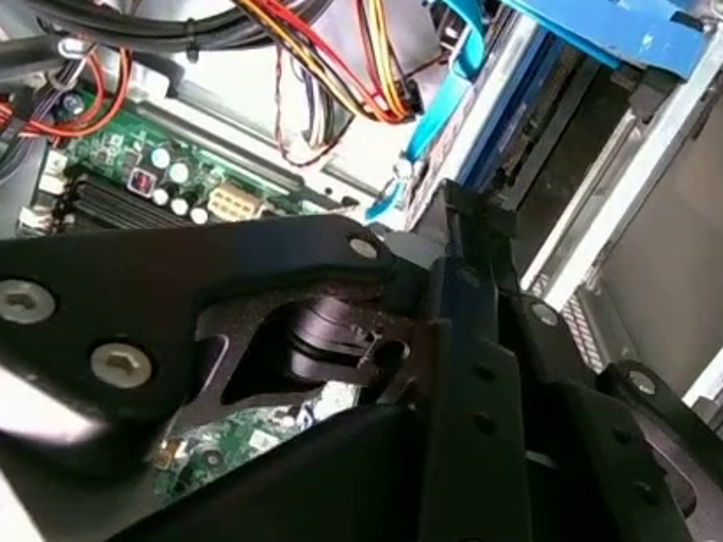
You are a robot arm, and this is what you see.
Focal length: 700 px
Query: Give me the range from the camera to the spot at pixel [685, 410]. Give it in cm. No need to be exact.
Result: It's roughly 11cm from the lens.
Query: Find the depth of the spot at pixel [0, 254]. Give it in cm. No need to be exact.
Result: I'd estimate 8cm.
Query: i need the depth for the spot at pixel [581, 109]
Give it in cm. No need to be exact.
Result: The spot at pixel [581, 109] sits about 16cm away.
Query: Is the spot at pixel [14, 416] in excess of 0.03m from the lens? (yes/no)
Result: Yes.
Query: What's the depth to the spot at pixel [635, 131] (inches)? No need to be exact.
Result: Around 6in.
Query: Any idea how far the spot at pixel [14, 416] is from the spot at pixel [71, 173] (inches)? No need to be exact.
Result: Around 11in, point to point.
